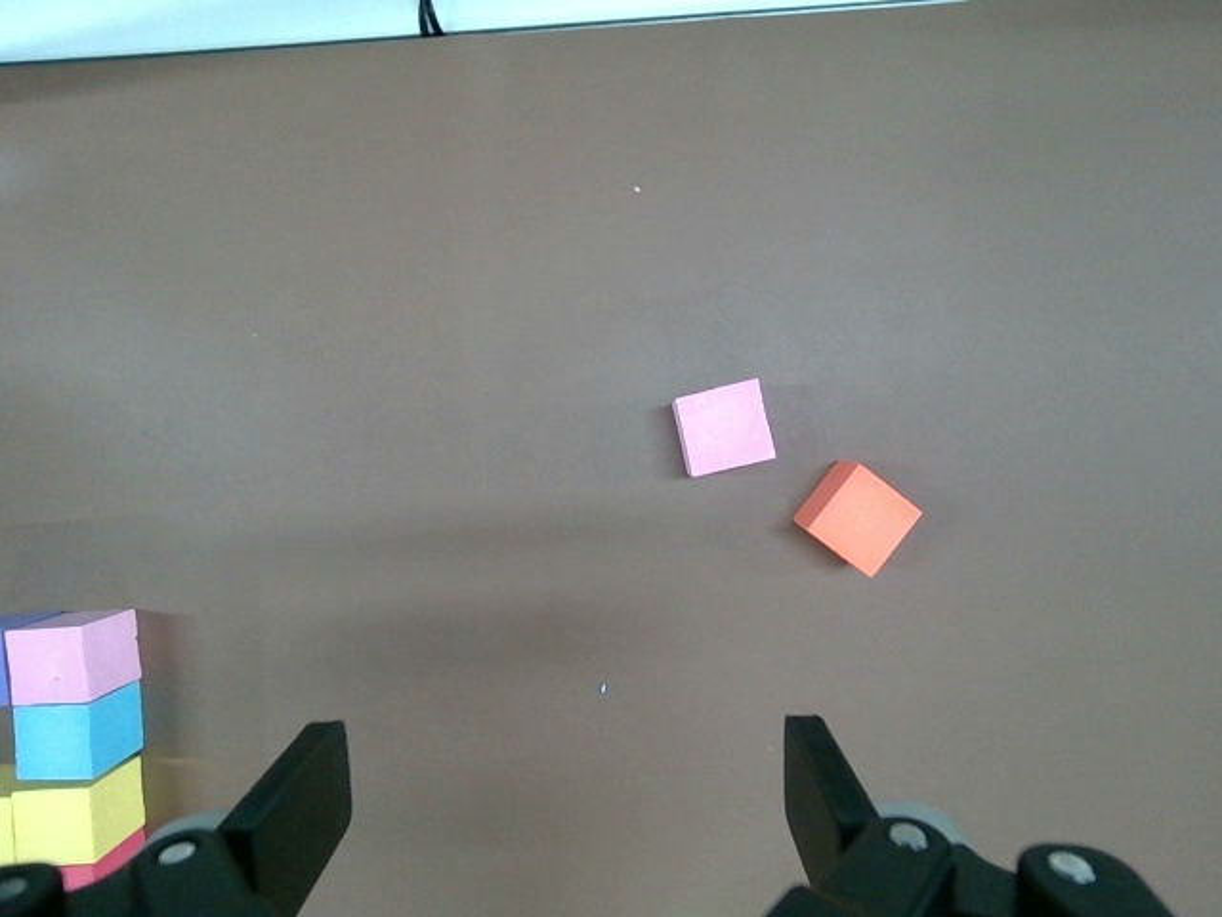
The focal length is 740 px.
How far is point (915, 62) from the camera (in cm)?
58.2
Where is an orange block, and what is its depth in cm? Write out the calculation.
Pixel: (854, 511)
Edges: (819, 485), (896, 546)
Size in the image = √((896 - 819)² + (546 - 485)²) = 98 px
Actual size ≈ 7.1 cm
Depth = focal length · actual size / size in the image = 740 · 7.1 / 98 = 53.6 cm
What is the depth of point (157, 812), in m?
0.635
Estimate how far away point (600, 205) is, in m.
0.598
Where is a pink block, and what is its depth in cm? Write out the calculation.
Pixel: (722, 421)
Edges: (681, 437), (767, 418)
Size in the image = √((767 - 681)² + (437 - 418)²) = 88 px
Actual size ≈ 6.4 cm
Depth = focal length · actual size / size in the image = 740 · 6.4 / 88 = 53.8 cm
